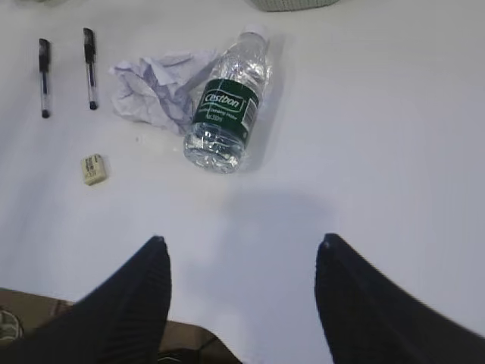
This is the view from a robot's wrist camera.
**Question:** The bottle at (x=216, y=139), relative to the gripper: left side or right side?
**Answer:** left

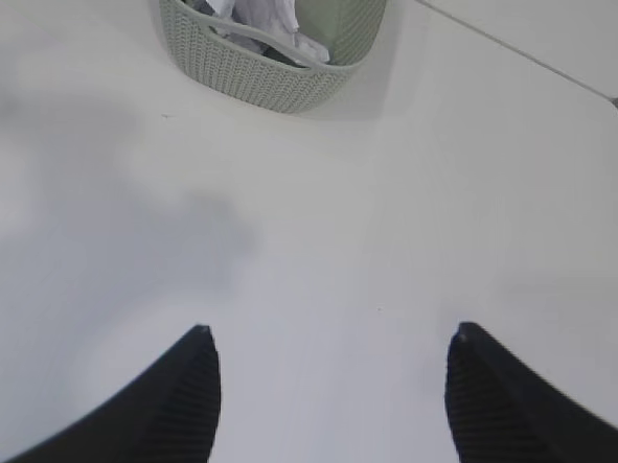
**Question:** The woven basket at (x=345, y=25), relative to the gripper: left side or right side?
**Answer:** right

